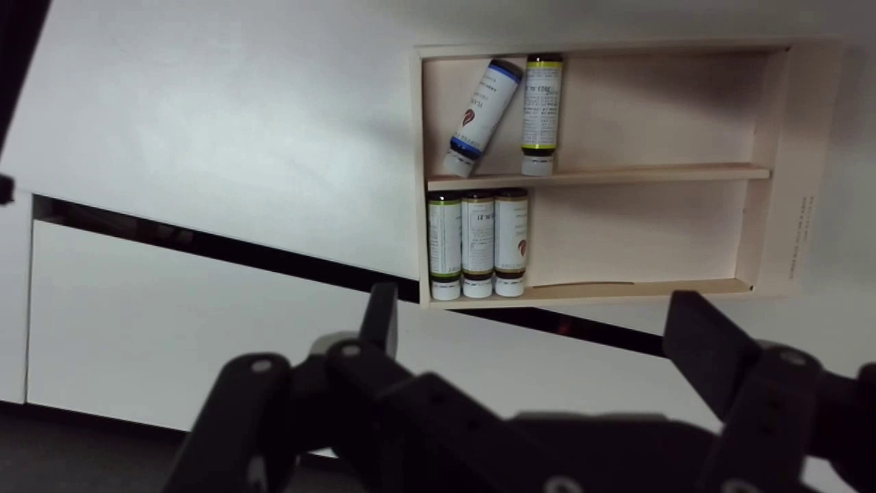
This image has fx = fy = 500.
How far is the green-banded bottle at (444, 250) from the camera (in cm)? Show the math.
Actual size ~ 7.8 cm
Opposite edges: (444, 194), (444, 300)
Size in pixels = 300 - 194 = 106 px
Distance from the camera = focal length * actual size / size in pixels = 500 * 7.8 / 106 = 36.8 cm
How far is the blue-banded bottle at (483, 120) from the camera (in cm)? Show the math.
Actual size ~ 2.4 cm
Opposite edges: (465, 111), (497, 127)
Size in pixels = sqrt((497 - 465)**2 + (127 - 111)**2) = 36 px
Distance from the camera = focal length * actual size / size in pixels = 500 * 2.4 / 36 = 33.3 cm
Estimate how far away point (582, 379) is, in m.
0.421
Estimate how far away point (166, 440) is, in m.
0.419
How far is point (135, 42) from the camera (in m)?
0.331
